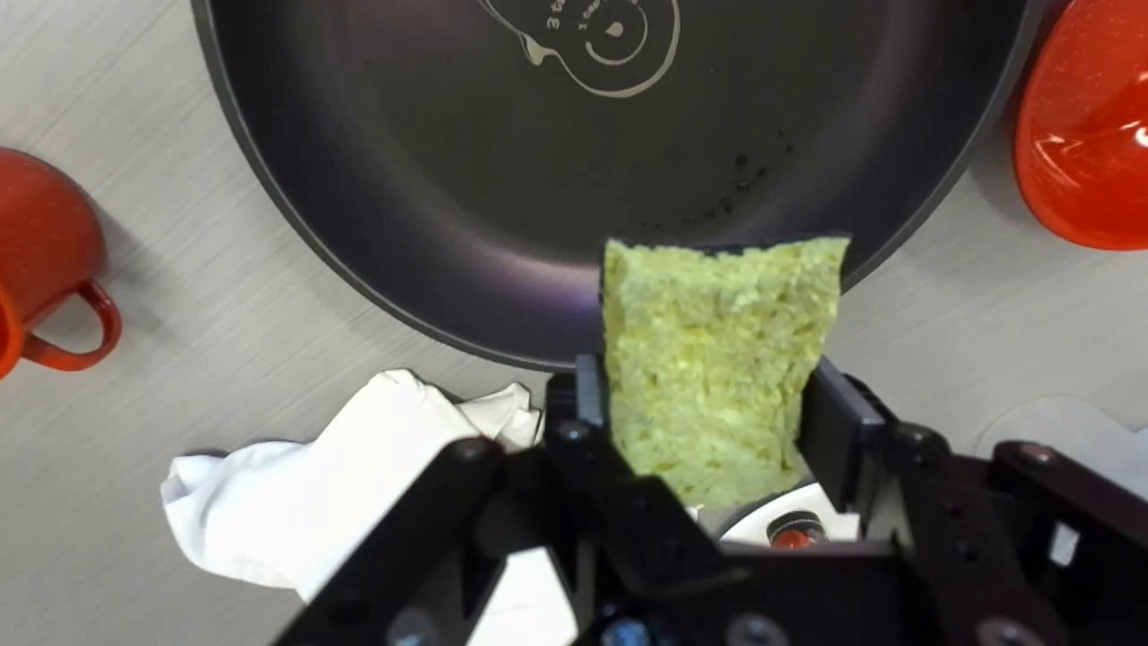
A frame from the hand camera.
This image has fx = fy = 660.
**Is the sponge too wide for the fingers, given they open to 1 inch?**
Yes.

**Image question: is the red mug up or down from the sponge?**
Up.

**The camera is staying still. Which way should the red mug move so it's centred from side to side in the photo?**
Right.

**quick one: does the red mug move right or left to get to the pan seen at (555,157)?**
Right.

**With the sponge as the goal, is the required motion of the red mug to the left or to the right in the image?**
Right.

**To get the sponge over to the pan seen at (555,157), would it have to move closer to the camera or farther from the camera?**
Farther.

**Which way, up or down in the image, would the pan seen at (555,157) have to slide to end up at the sponge?**
Down.

